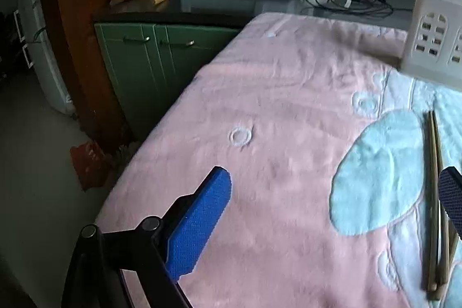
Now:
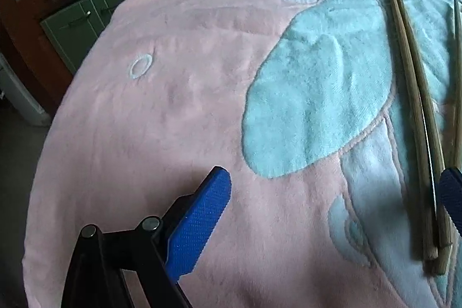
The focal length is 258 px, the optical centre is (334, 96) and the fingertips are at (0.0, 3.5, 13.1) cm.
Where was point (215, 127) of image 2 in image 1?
[310, 199]
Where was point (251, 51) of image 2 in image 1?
[333, 150]
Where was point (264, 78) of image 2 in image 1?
[343, 172]
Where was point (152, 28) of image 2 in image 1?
[247, 104]
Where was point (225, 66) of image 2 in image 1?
[315, 158]
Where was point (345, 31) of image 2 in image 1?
[397, 146]
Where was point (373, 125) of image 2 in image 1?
[408, 213]
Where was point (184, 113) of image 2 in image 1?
[286, 185]
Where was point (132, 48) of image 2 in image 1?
[231, 118]
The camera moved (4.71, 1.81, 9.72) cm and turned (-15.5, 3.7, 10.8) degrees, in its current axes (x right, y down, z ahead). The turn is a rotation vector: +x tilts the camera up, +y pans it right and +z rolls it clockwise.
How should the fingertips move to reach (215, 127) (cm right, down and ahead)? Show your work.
In image 1: (310, 199)
Lens distortion: too large to triangulate
Depth by eye ≈ 14.1 cm
Right of the camera ≈ -7.1 cm
Down from the camera ≈ 1.8 cm
From the fingertips = (right, down, depth) - fingertips = (-7.1, 1.8, 14.1) - (0.0, 3.5, 13.1) = (-7.1, -1.7, 1.0) cm
Is that point where the fingertips would close? no
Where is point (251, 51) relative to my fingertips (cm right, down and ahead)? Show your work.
In image 1: (333, 150)
Lens distortion: too large to triangulate
Depth by eye ≈ 18.1 cm
Right of the camera ≈ -6.2 cm
Down from the camera ≈ -3.3 cm
From the fingertips = (right, down, depth) - fingertips = (-6.2, -3.3, 18.1) - (0.0, 3.5, 13.1) = (-6.2, -6.8, 5.0) cm
Is that point where the fingertips would close? no
